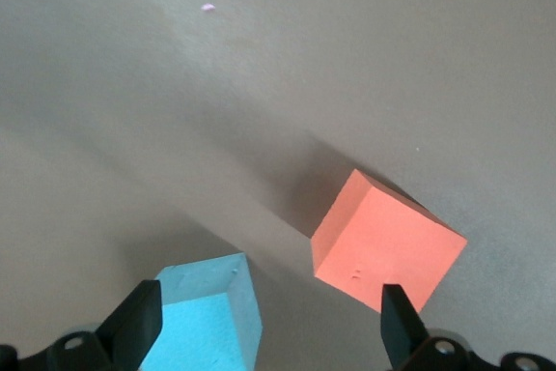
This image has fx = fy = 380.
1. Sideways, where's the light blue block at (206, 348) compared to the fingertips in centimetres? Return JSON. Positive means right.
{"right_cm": -3.9}
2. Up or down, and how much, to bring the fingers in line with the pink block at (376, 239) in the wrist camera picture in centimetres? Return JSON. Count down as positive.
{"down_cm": -1.8}
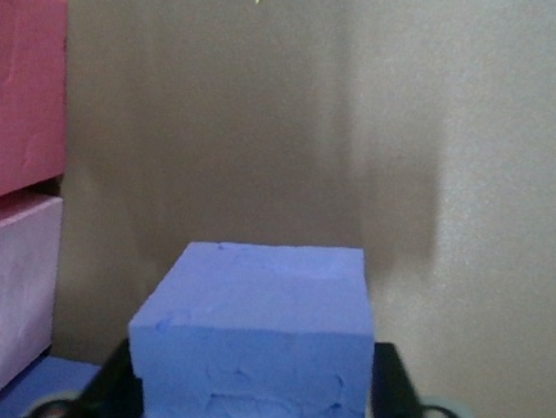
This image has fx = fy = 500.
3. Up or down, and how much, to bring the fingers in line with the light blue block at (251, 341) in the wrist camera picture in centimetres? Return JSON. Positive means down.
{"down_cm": -2.9}
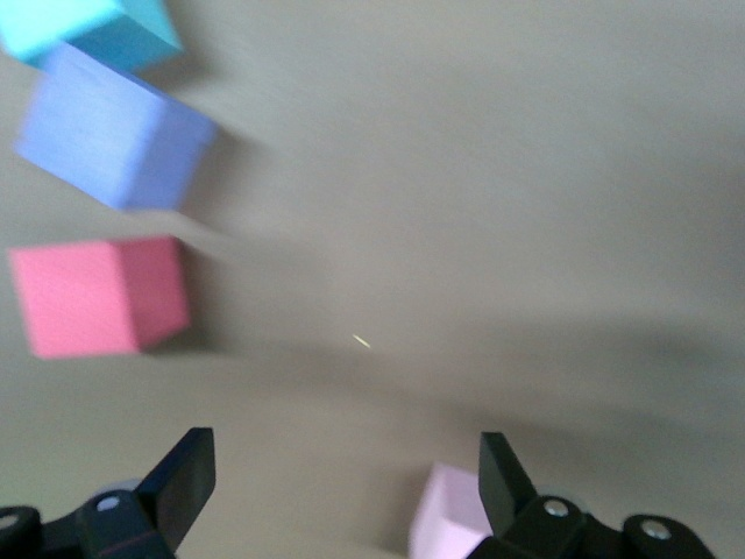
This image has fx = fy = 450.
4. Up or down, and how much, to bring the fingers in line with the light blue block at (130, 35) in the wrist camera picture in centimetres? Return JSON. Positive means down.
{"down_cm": -19.0}
